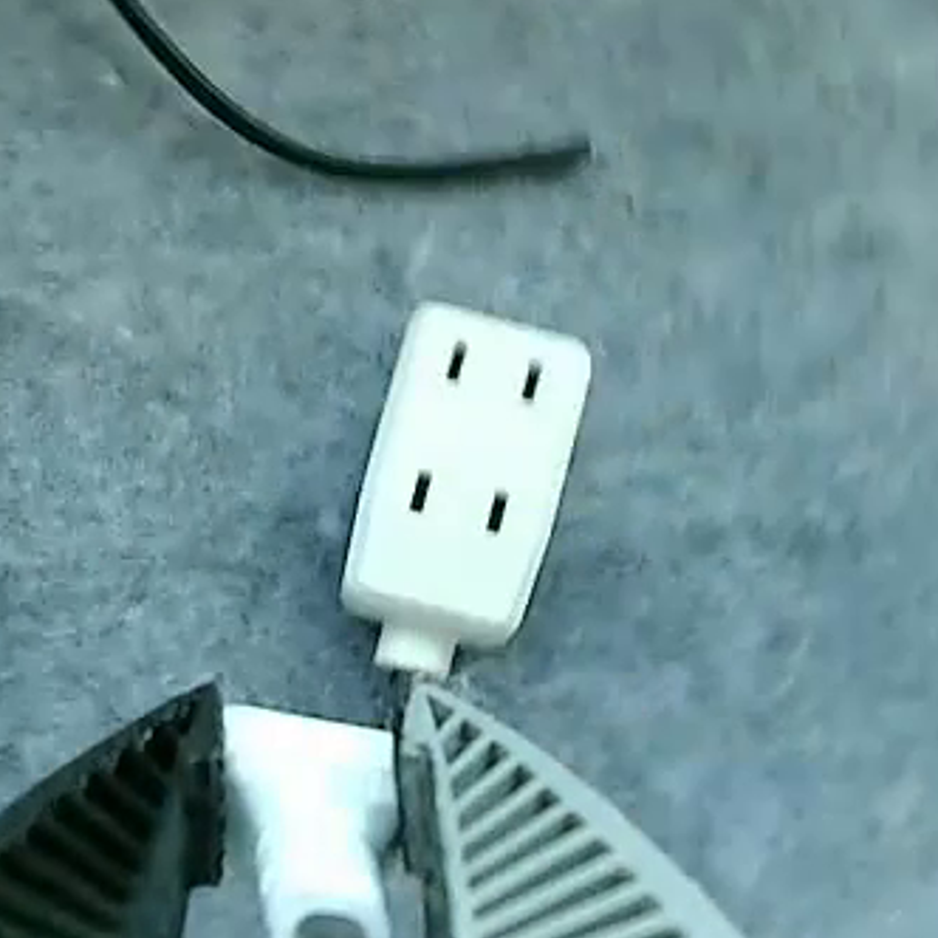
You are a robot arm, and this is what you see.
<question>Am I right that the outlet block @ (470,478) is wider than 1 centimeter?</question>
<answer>Yes</answer>
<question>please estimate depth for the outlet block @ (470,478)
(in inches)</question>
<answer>That's 7.7 inches.</answer>
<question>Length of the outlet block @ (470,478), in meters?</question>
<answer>Approximately 0.058 meters.</answer>
